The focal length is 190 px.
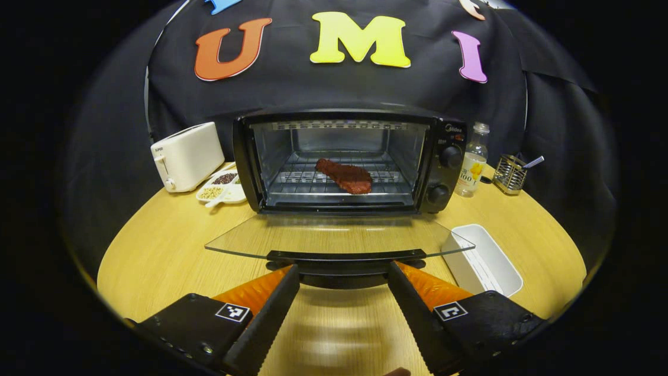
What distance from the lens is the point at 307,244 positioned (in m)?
0.262

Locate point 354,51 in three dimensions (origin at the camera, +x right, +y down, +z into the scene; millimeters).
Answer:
(56, -484, 443)

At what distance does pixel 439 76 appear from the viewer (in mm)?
456

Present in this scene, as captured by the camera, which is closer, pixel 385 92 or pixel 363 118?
pixel 363 118

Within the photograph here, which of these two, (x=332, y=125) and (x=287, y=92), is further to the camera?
(x=287, y=92)

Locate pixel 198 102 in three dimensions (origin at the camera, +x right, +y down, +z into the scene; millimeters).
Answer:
(-482, -335, 470)

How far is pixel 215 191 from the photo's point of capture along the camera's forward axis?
14.39 inches

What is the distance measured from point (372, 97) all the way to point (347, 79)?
104mm

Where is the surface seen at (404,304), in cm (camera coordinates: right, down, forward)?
(4.4, 8.5, 9.3)

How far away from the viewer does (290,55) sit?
443 mm

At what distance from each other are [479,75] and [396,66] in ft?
1.168

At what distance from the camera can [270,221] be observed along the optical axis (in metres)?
0.308

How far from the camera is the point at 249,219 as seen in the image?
0.311 m

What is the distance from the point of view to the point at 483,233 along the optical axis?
0.673ft

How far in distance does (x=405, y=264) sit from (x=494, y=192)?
0.415 m

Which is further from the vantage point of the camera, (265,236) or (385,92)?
(385,92)

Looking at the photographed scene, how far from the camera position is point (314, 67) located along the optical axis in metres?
0.470

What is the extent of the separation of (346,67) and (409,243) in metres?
0.565

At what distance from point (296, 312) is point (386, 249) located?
156mm

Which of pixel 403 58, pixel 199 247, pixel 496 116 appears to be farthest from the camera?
pixel 496 116

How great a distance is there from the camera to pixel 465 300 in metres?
0.061

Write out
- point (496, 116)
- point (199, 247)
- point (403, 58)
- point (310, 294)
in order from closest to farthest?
point (310, 294), point (199, 247), point (403, 58), point (496, 116)

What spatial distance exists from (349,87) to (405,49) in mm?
252
